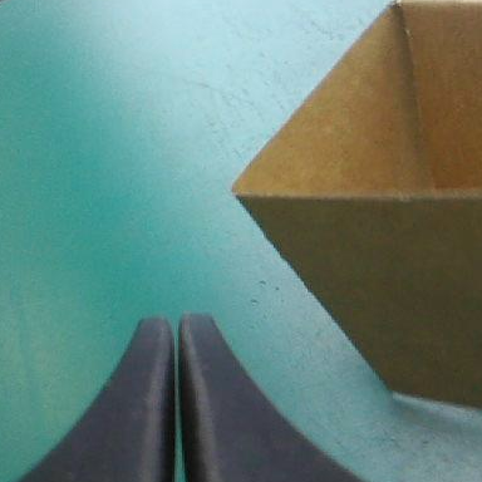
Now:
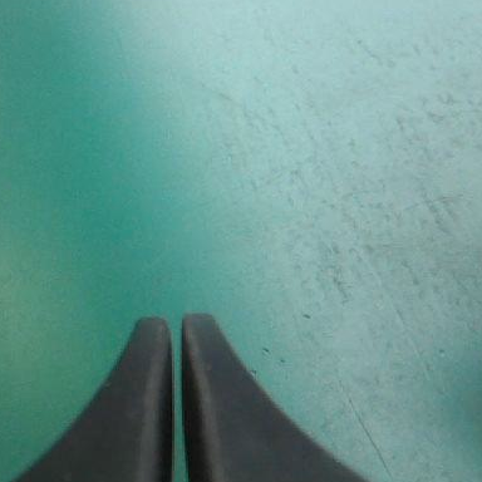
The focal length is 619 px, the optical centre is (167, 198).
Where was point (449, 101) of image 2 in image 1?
hidden
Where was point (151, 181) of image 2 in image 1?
[148, 164]
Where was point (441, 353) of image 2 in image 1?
hidden
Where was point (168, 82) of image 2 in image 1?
[154, 81]
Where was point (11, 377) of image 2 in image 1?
[47, 342]
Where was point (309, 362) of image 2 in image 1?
[300, 286]
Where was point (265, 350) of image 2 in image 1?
[262, 283]
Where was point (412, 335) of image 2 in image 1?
hidden
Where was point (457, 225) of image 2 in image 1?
hidden
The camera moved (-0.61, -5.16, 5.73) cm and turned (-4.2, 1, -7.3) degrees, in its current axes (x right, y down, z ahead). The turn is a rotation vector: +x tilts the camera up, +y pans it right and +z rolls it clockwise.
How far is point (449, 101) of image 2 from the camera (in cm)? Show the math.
Same point in image 1: hidden, so can't triangulate
Depth by eye ≈ 38.6 cm
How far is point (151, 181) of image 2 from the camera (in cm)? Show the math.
Same point in image 1: (148, 164)
Lens distortion: small
Corrected for the turn = (148, 164) rotated by (4.2, -1, 7.3) degrees = (144, 115)
Disparity in y = 115 − 181 = -66 px
Pixels from centre = 115 − 198 = -83 px
Depth = (focal length × move down − pixels from centre × move ahead) / disparity = (619 × (-5.16) − (-83) × 5.73) / (-66) = (-3194.04 − (-475.59)) / (-66) = -2718.45 / (-66) = 41.2 cm
